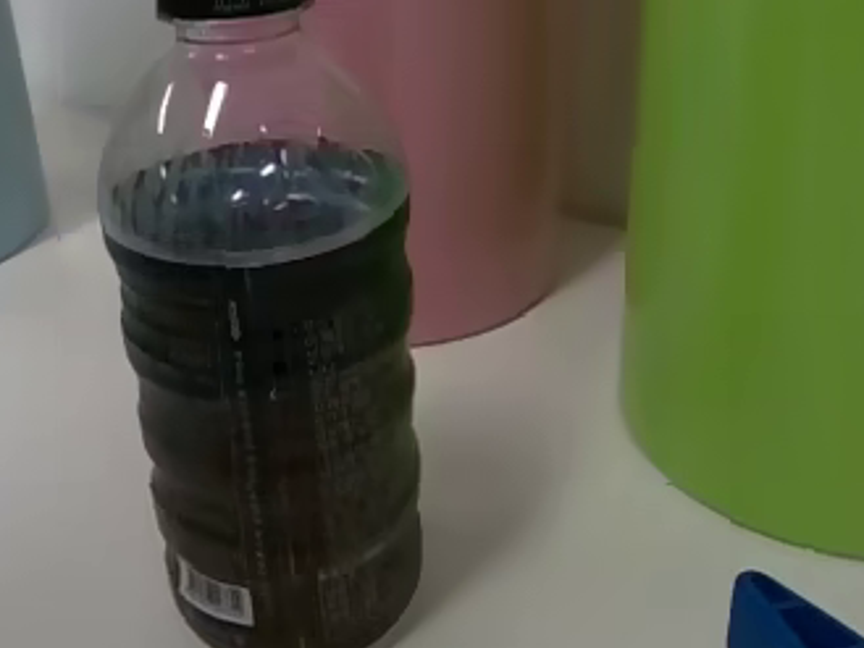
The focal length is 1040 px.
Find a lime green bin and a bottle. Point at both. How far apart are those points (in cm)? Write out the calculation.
Lime green bin: pixel (804, 271), depth ≈ 25.4 cm
Bottle: pixel (253, 224), depth ≈ 20.1 cm
Gap across the image ≈ 13.2 cm
Depth gap = 25.4 - 20.1 = 5.3 cm
Straight-line distance = sqrt(gap across the image^2 + depth gap^2) = sqrt(13.2^2 + 5.3^2) = 14.2 cm
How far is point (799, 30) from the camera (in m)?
0.23
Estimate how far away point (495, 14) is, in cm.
34.3
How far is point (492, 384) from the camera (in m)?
0.37
